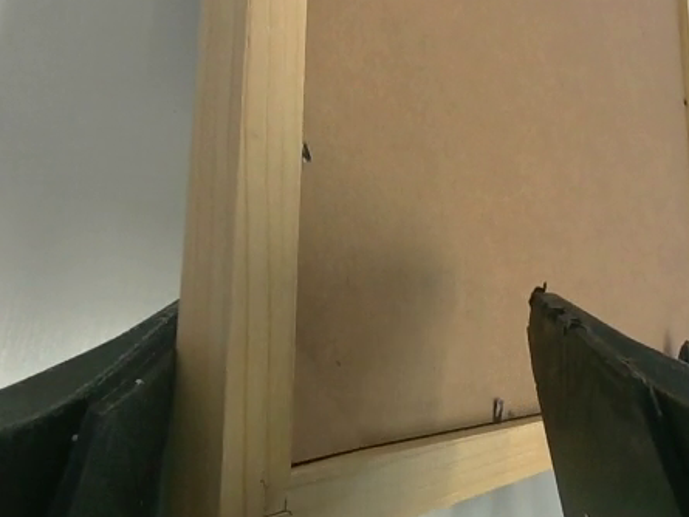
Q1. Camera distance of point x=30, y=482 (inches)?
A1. 2.7

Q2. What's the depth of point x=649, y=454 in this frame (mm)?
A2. 80

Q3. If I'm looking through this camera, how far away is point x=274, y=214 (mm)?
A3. 113

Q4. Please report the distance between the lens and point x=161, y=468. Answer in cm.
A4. 10.8

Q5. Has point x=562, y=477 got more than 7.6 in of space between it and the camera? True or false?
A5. False

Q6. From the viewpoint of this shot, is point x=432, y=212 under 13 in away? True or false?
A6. True

